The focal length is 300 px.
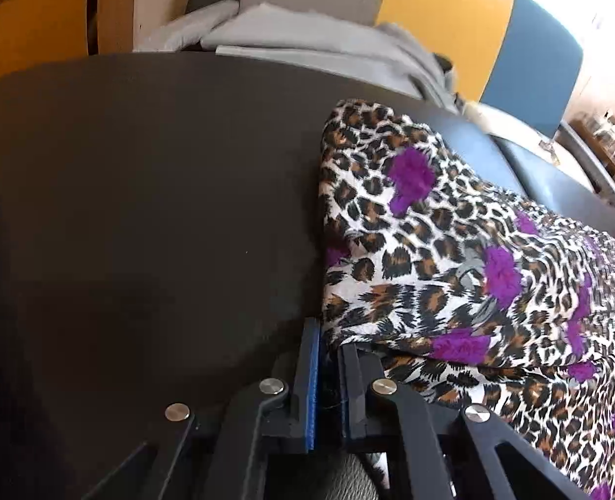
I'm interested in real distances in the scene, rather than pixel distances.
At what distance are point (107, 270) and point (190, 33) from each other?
21.46 inches

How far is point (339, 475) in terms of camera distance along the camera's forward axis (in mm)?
95

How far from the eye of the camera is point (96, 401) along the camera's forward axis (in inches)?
3.60

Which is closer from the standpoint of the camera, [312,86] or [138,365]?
[138,365]

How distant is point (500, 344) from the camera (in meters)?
0.115

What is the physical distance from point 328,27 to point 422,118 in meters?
0.420

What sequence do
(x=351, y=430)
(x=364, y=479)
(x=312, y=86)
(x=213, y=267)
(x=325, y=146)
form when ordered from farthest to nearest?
(x=312, y=86), (x=325, y=146), (x=213, y=267), (x=364, y=479), (x=351, y=430)

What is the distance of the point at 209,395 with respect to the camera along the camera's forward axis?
10.6 centimetres

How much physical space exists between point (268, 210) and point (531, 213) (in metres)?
0.194

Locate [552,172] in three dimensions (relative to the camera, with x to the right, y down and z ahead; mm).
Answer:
(357, -113, 327)

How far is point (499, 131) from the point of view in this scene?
60.6 centimetres

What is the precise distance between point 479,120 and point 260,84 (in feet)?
2.089

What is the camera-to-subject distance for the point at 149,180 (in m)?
0.166

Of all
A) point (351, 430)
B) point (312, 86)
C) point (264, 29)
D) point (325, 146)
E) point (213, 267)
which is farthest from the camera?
point (264, 29)

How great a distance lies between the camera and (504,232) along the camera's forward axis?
0.495 ft

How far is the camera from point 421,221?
147mm

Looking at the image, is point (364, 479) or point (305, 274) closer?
point (364, 479)

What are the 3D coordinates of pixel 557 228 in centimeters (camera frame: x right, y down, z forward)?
(19.7, -1.6, 18.0)

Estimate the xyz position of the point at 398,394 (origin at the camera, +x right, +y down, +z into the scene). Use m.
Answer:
(0.024, 0.039, 0.073)

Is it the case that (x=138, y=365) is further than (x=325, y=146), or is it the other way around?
(x=325, y=146)

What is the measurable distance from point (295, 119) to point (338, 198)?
0.390 ft

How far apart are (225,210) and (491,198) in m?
0.167

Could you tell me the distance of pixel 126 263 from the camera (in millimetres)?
132
